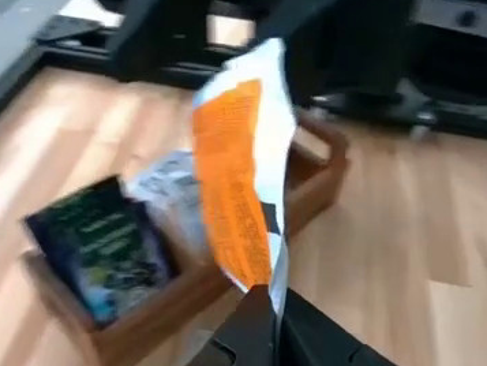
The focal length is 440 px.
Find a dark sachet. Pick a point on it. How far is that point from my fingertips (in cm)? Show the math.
Where the fingertips would meet: at (280, 310), depth: about 11.0 cm
Dark sachet: at (97, 241), depth: about 26.8 cm
Ahead = object depth - fingertip depth = 26.8 - 11.0 = 15.8 cm
Right of the fingertips: about -9.6 cm
Down from the fingertips: about -1.4 cm
Distance = sqrt(ahead^2 + right^2 + down^2) = sqrt(15.8^2 + (-9.6)^2 + (-1.4)^2) = 18.5 cm
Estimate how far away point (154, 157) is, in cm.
41.6
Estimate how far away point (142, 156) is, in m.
0.42
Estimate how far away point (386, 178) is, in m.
0.42
